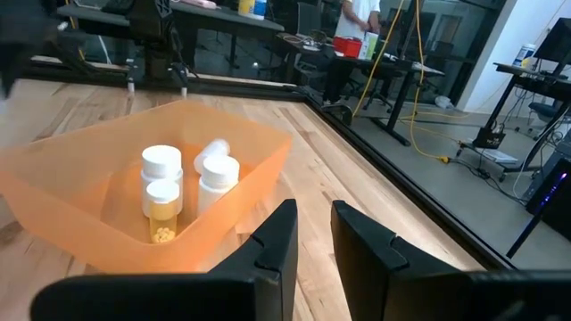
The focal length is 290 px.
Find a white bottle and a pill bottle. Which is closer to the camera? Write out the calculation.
White bottle: at (220, 173), depth ≈ 27.0 cm
Pill bottle: at (163, 191), depth ≈ 24.2 cm
Depths: 24.2 < 27.0
Closer: pill bottle
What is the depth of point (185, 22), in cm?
107.9
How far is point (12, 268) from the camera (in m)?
0.222
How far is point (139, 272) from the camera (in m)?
0.208
